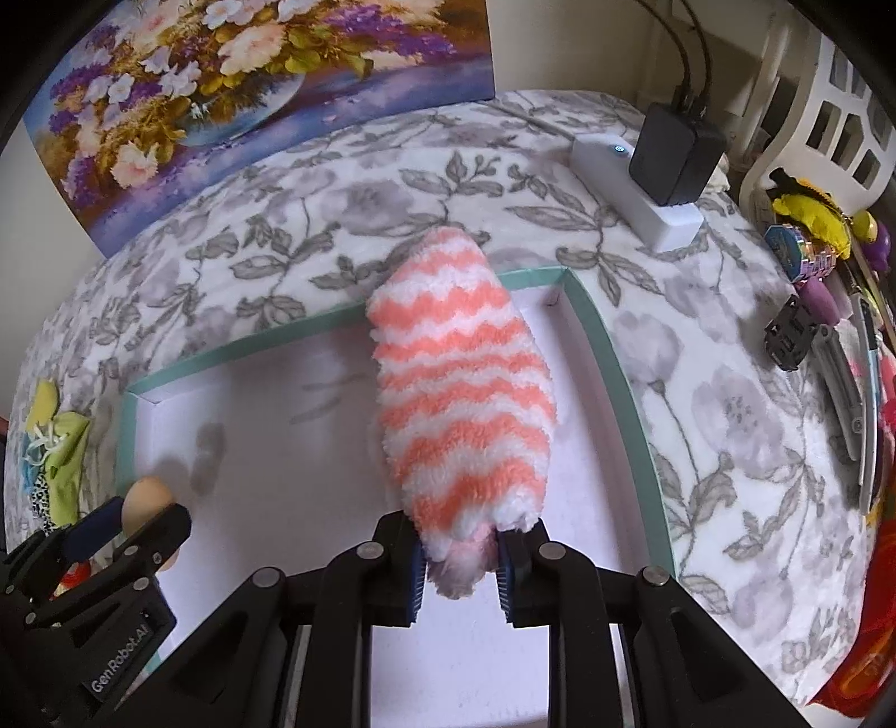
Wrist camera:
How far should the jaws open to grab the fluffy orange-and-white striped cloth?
60 millimetres
